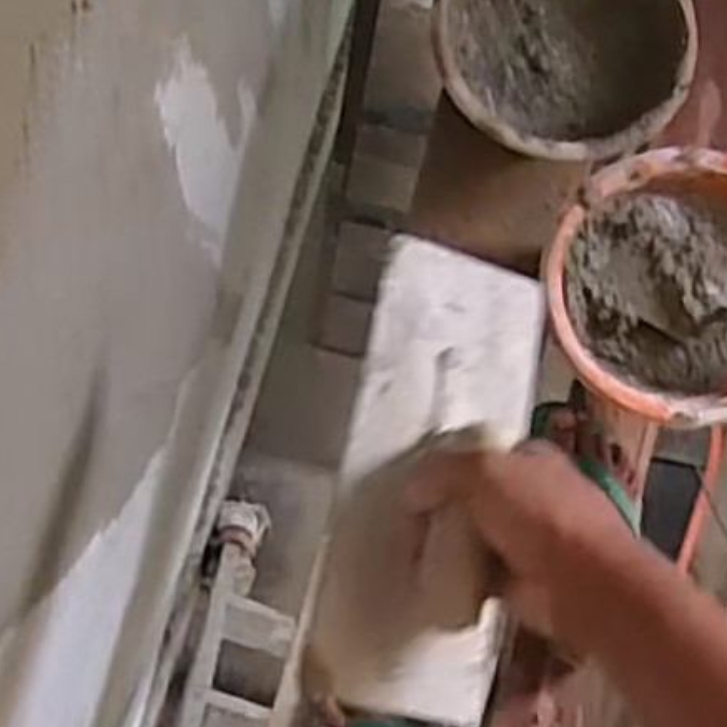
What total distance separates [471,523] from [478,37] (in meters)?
0.70

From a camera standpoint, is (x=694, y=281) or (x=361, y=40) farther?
(x=361, y=40)

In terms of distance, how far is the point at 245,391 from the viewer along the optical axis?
235.3 cm

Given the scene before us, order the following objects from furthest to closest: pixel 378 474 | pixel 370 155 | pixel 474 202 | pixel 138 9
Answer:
1. pixel 370 155
2. pixel 474 202
3. pixel 378 474
4. pixel 138 9

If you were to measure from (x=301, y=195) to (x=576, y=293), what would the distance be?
1240 millimetres

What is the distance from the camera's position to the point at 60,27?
0.44 meters

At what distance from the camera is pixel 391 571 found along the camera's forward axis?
1.979 feet

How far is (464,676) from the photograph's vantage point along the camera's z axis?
63.4cm

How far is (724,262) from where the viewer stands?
3.507ft

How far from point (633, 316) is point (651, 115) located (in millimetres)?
195

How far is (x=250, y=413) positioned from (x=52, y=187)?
1.94 metres

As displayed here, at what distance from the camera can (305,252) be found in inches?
94.20

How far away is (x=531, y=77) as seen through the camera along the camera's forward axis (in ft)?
3.71

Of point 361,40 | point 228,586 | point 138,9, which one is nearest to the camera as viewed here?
point 138,9

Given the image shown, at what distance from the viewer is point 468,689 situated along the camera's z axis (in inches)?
24.95

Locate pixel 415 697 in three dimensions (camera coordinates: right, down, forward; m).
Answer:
(0.028, 0.182, 0.625)

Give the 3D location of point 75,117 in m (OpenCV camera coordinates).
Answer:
(-0.127, -0.109, 0.499)

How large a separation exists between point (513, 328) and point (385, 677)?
221 mm

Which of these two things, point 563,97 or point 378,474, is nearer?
point 378,474

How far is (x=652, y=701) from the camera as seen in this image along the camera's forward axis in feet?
1.59

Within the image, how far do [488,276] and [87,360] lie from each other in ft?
0.82

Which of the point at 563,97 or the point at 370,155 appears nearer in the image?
the point at 563,97

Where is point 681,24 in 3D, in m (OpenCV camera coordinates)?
(0.292, -0.311, 1.017)
